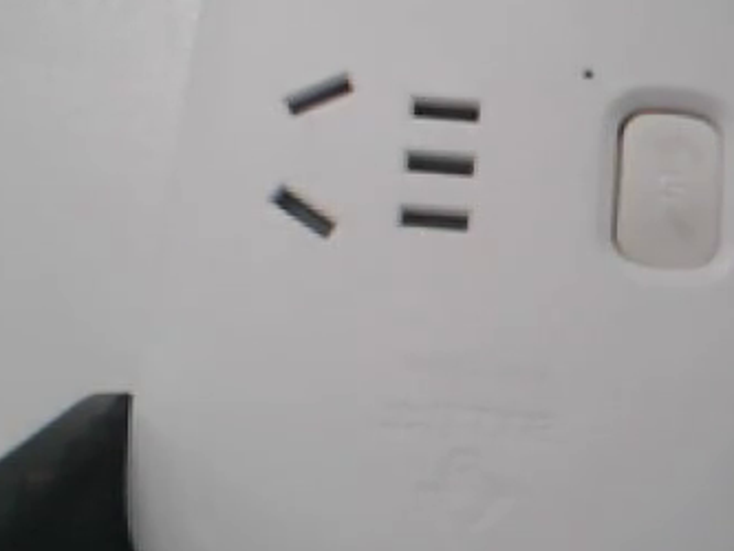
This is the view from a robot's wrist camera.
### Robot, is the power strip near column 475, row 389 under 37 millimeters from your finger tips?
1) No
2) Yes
2

